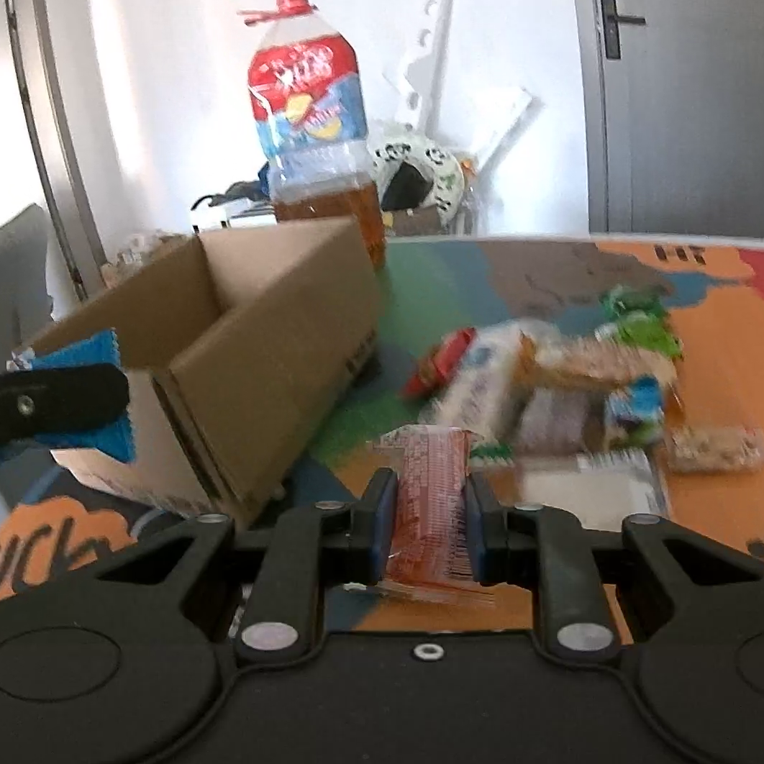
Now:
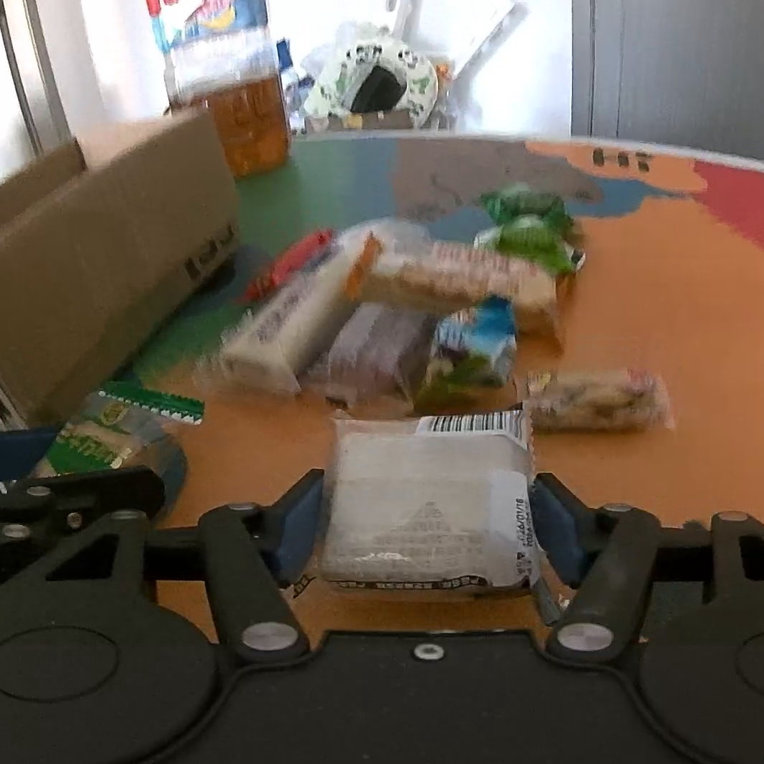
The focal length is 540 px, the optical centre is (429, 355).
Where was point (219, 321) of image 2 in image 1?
[389, 410]
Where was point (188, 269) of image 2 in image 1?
[347, 364]
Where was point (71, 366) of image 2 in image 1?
[271, 450]
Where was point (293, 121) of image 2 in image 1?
hidden
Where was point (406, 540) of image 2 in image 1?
hidden
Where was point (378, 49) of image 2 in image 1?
[407, 147]
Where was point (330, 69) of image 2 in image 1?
hidden
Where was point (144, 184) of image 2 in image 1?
[320, 286]
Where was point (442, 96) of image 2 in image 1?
[468, 192]
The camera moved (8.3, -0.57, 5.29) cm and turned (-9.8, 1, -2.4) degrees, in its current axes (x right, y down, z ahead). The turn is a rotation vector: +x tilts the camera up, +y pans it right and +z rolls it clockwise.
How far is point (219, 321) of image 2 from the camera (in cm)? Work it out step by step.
Same point in image 1: (389, 410)
Lens distortion: too large to triangulate
Estimated depth ≈ 28.6 cm
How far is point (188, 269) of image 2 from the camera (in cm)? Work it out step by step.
Same point in image 1: (347, 364)
Lens distortion: too large to triangulate
Estimated depth ≈ 28.8 cm
